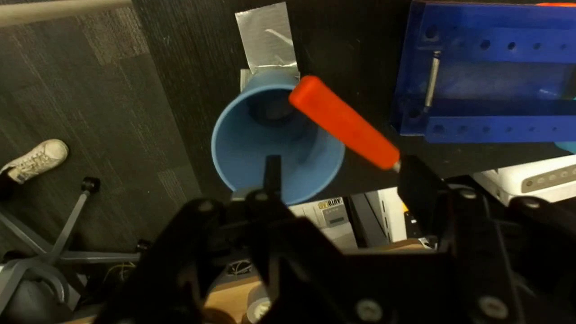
In terms of depth, which comes first from the camera: point (493, 257) or point (244, 213)?

point (493, 257)

Give an estimate of the distance between point (69, 151) and point (493, 257). Use millimetres. Digits only.

1615

How far is point (69, 151) from where the picture was taken in millimetres? Digits only.

1369

Need depth of point (509, 60) from the camera. Use millimetres. Digits only.

312

So how far away from us is point (56, 51) in this picture in millimetres? Digits only.

1176

Going by depth from the camera, is point (330, 154) the nearer one relative to point (37, 295)?

yes

